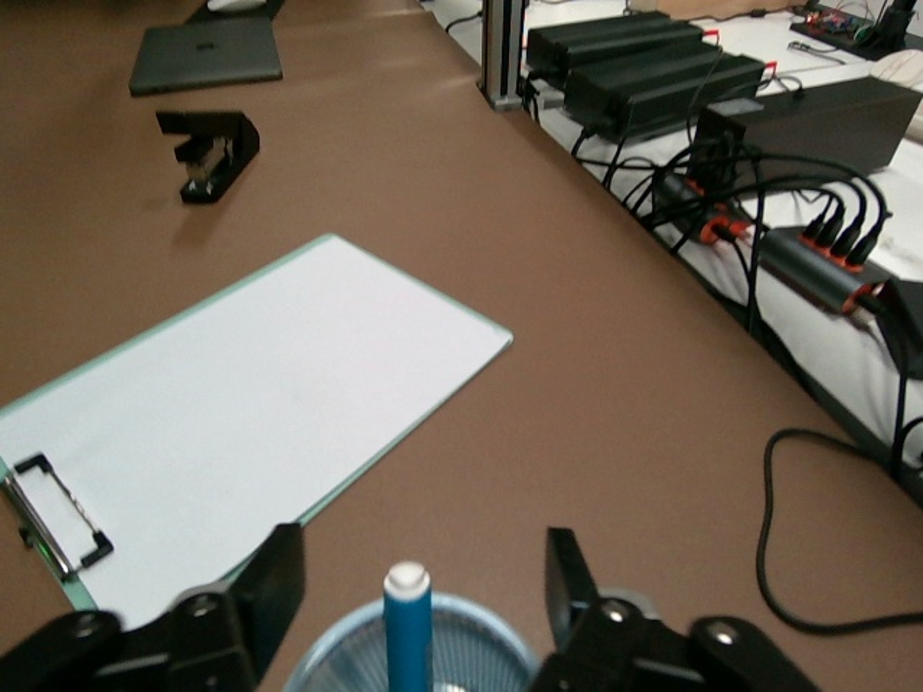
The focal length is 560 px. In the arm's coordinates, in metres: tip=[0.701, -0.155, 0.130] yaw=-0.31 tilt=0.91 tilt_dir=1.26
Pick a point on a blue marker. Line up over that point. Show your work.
Blue marker: pixel (410, 633)
Where the gripper would land: (432, 583)
Offset right in the image ≈ -0.007 m
Offset up in the image ≈ -0.013 m
Image right, in the arm's axes = (cos(yaw), sin(yaw)) = (cos(-0.31), sin(-0.31)) = (0.952, -0.305)
Image up, in the arm's axes = (-sin(yaw), cos(yaw)) = (0.305, 0.952)
Move = offset right · image right + offset up · image up = -0.007 · (0.952, -0.305) + (-0.013) · (0.305, 0.952) = (-0.011, -0.010) m
Goal = tip + move = (0.701, -0.155) + (-0.011, -0.010) = (0.690, -0.165) m
Distance to move = √((-0.011)² + (-0.010)²) = 0.015 m
Lined up before moving (within 0.02 m)? 0.015 < 0.02, so yes
